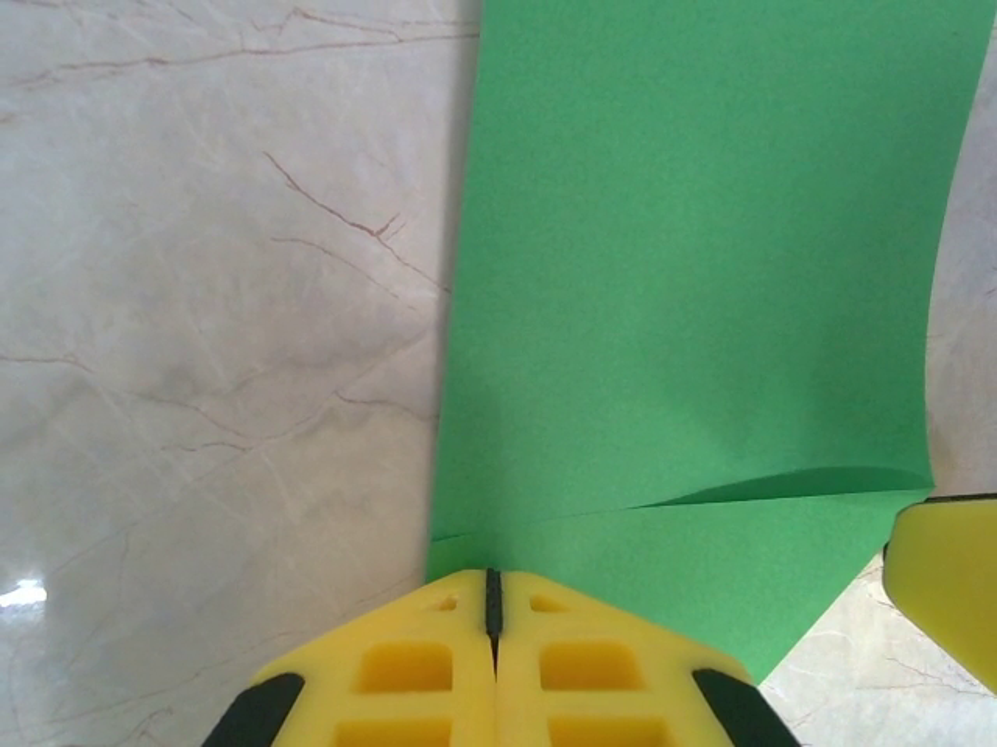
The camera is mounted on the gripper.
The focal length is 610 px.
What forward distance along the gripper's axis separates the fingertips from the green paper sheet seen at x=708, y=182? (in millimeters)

About 33 mm along the axis.

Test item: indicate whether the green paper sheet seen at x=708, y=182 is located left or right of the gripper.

Easy: right.

